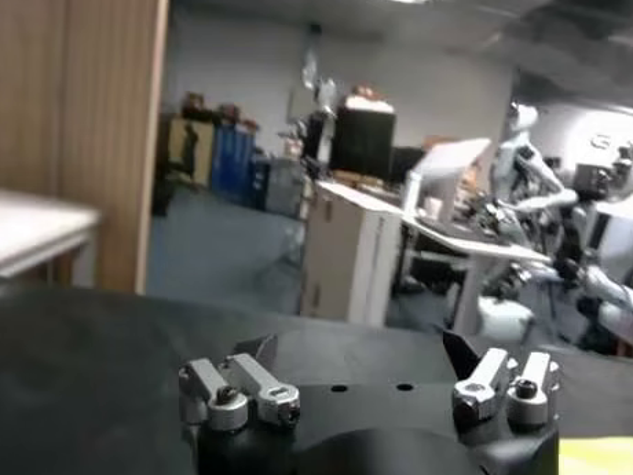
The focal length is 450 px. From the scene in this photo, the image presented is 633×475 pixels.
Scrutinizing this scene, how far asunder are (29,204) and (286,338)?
0.81m

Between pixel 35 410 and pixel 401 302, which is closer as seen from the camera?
pixel 35 410

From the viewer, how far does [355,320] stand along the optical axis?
1.28 meters

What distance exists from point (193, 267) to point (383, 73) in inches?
191.83

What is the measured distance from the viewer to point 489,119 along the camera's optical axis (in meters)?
6.96

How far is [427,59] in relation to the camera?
6862 mm

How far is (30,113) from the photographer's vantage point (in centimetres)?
130.0

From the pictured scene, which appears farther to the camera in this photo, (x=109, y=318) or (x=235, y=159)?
(x=235, y=159)

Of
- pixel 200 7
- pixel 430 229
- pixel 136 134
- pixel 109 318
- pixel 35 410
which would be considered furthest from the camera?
pixel 200 7

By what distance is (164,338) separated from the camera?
1.614ft

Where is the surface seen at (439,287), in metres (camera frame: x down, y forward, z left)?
(0.453, 4.082, -1.133)

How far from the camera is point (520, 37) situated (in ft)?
20.30

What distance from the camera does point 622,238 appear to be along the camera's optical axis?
184.4 cm

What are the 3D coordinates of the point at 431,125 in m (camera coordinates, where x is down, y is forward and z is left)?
(-1.750, 6.988, -1.812)

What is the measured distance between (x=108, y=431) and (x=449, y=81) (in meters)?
7.37

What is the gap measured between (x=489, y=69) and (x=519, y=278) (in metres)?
5.66

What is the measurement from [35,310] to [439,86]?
7187mm

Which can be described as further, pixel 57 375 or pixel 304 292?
pixel 304 292

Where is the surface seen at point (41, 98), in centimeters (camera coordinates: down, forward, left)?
(-38.8, 130.0, 76.4)

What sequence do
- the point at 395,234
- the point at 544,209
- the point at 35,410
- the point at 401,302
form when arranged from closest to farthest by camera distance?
the point at 35,410
the point at 395,234
the point at 544,209
the point at 401,302

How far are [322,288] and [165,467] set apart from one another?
127.7 centimetres

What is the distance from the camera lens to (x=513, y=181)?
115.29 inches

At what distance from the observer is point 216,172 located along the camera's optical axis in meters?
6.97
